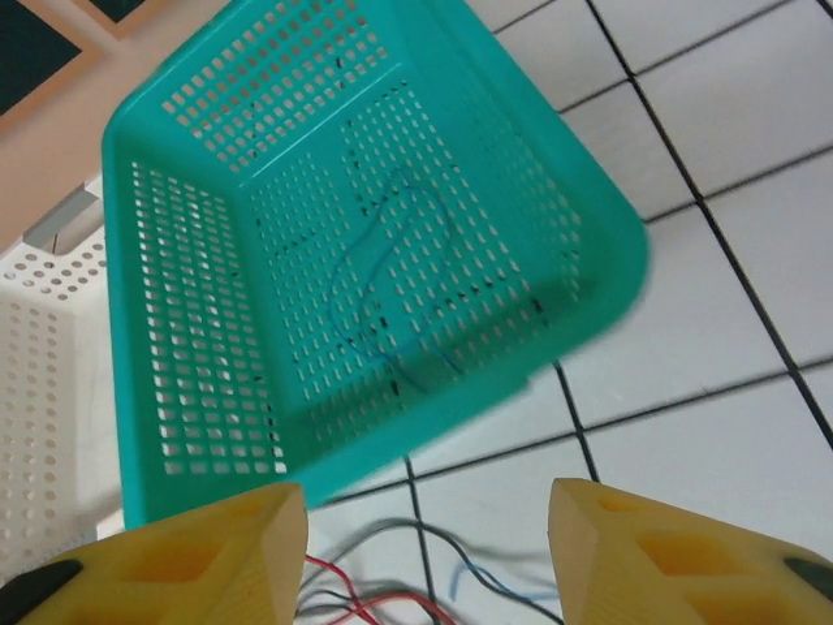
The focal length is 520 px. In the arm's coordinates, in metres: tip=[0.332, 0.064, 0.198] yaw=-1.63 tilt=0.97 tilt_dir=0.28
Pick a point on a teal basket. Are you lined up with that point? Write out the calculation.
Teal basket: at (362, 233)
Where the gripper would land, going straight down: (599, 533)
Offset right in the picture ≈ -0.130 m
Offset up in the picture ≈ 0.204 m
Picture right, in the arm's axes = (cos(yaw), sin(yaw)) = (cos(-1.63), sin(-1.63)) = (-0.059, -0.998)
Picture up, in the arm's axes = (-sin(yaw), cos(yaw)) = (0.998, -0.059)
Move = offset right × picture right + offset up × picture up = -0.130 × (-0.059, -0.998) + 0.204 × (0.998, -0.059) = (0.211, 0.118) m
New position = tip + move = (0.332, 0.064) + (0.211, 0.118) = (0.543, 0.182) m
Distance to move = √(0.211² + 0.118²) = 0.242 m
Lined up (within 0.02 m)? 0.242 ≥ 0.02, so no
